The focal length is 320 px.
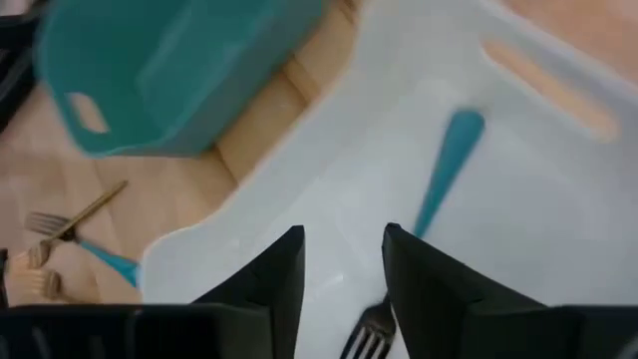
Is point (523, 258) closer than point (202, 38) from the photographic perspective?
Yes

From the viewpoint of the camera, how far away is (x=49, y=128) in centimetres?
37.3

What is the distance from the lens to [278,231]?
221 mm

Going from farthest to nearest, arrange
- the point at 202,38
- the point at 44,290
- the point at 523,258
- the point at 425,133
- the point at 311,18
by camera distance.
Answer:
the point at 44,290 > the point at 202,38 > the point at 311,18 > the point at 425,133 > the point at 523,258

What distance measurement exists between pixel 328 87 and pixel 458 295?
0.179 meters

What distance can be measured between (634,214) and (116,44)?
0.356 m

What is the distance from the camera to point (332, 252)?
20.2cm

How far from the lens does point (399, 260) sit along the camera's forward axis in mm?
89

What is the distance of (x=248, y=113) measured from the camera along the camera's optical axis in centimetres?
24.5

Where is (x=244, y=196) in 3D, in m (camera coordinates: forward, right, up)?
(0.173, -0.039, -0.008)

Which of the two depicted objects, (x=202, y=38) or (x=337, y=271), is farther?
(x=202, y=38)

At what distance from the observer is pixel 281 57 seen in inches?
8.81

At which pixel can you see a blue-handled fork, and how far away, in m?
(424, 224), 0.177 m

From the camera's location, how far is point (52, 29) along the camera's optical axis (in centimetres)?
23.4

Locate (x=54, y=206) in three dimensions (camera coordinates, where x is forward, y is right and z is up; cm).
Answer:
(34.8, -28.6, -2.8)

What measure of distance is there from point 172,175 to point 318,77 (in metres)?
0.149

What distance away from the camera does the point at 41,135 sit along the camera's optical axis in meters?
0.379

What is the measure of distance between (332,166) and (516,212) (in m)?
0.106
